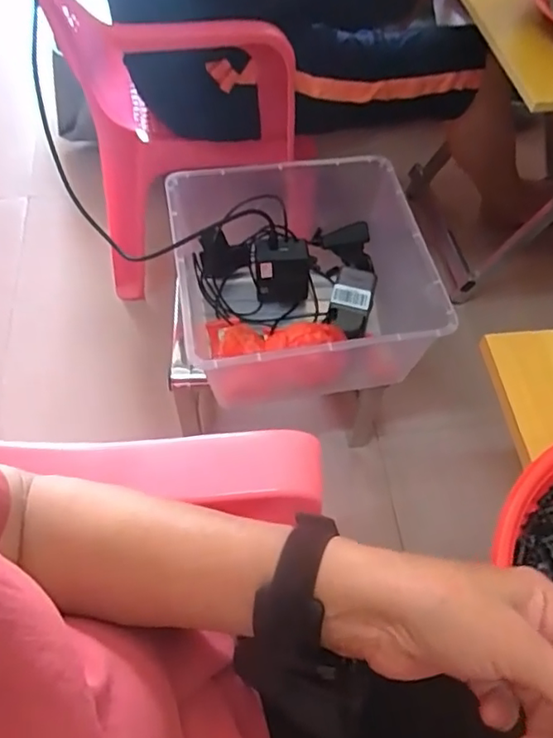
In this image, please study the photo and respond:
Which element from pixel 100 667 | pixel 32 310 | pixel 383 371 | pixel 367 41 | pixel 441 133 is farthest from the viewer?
pixel 32 310

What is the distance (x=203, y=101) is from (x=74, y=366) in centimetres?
85.9

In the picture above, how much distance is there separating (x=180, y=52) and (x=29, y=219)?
0.70m

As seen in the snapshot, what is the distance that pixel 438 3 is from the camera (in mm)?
2203

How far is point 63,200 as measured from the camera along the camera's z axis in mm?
1219

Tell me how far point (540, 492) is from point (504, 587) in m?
0.14

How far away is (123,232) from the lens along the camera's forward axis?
1.10 meters

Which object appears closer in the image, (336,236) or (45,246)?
(336,236)

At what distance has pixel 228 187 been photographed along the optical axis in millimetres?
803

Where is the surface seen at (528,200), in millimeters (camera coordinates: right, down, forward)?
(517, -346, 1176)

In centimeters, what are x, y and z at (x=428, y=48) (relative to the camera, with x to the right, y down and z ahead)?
(21.5, -45.2, 81.4)

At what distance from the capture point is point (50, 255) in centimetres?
135.0

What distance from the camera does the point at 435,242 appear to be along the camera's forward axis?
4.327 ft

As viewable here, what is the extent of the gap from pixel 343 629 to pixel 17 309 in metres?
1.41

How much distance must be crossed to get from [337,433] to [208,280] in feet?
1.09

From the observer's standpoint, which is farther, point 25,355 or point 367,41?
point 25,355

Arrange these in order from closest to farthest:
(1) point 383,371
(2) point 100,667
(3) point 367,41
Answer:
(2) point 100,667 → (1) point 383,371 → (3) point 367,41

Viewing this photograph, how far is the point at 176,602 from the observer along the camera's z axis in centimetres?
30.4

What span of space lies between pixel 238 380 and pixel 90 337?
0.86 m

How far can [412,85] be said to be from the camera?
2.702 feet

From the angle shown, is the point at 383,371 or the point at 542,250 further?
the point at 542,250

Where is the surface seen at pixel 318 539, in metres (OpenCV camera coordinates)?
(0.021, 0.083, 0.286)

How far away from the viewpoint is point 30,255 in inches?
54.01
